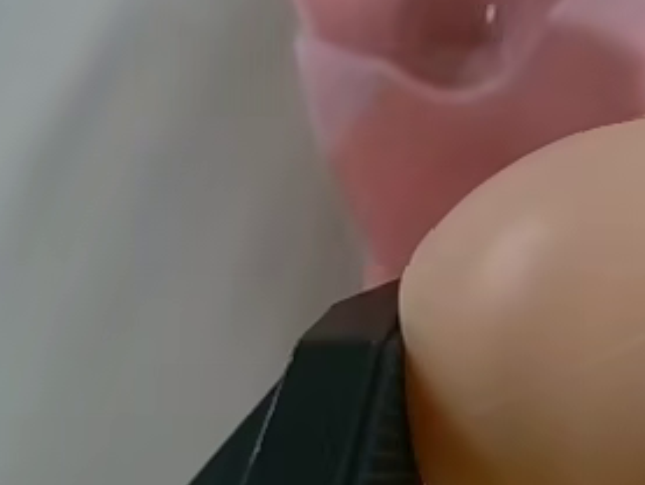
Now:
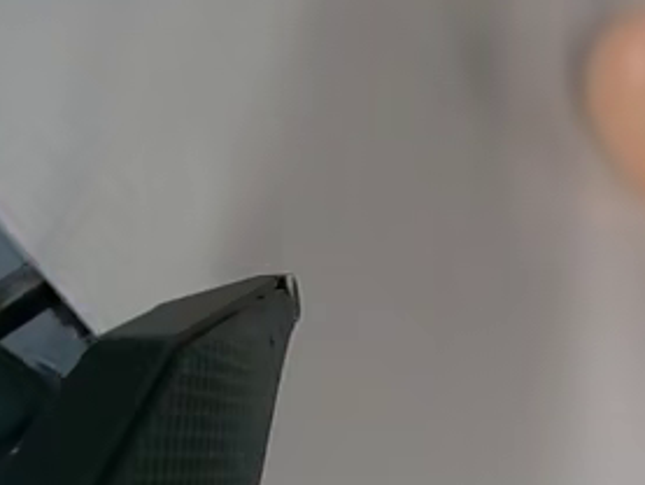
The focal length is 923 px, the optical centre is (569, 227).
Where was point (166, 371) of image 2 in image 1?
on the gripper
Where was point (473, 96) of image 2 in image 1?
out of view
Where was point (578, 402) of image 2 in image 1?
out of view
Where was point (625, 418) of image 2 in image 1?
out of view
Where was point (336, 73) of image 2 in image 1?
out of view
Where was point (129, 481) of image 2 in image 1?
on the gripper
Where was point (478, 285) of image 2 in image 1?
out of view
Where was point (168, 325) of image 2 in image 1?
on the gripper
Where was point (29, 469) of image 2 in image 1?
on the gripper
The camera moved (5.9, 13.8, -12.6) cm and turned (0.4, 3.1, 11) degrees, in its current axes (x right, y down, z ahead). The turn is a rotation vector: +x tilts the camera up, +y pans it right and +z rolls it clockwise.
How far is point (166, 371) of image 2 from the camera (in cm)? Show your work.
Same point in image 1: it moves with the camera, so can't triangulate
Depth by eye ≈ 7.2 cm
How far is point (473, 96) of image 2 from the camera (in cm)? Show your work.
Same point in image 1: out of view, so can't triangulate
Depth by eye ≈ 21.6 cm
